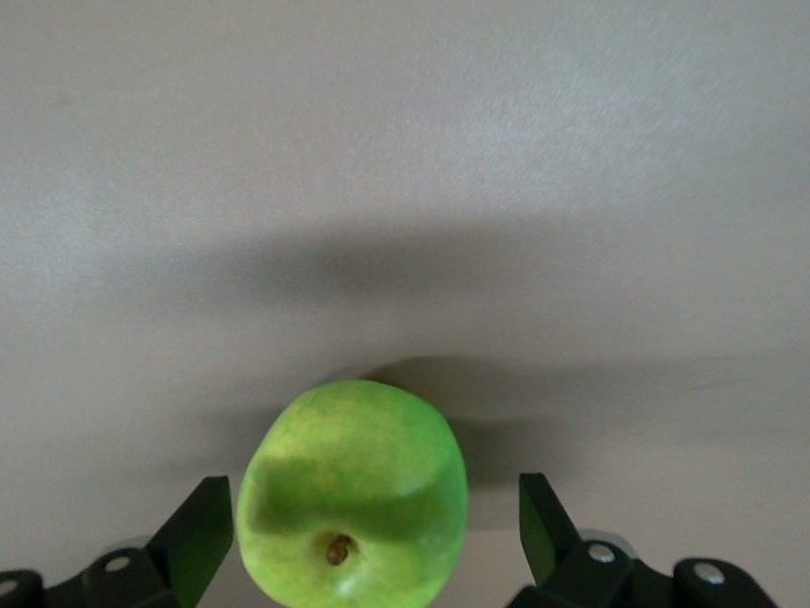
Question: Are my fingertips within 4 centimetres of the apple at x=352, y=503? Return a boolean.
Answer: True

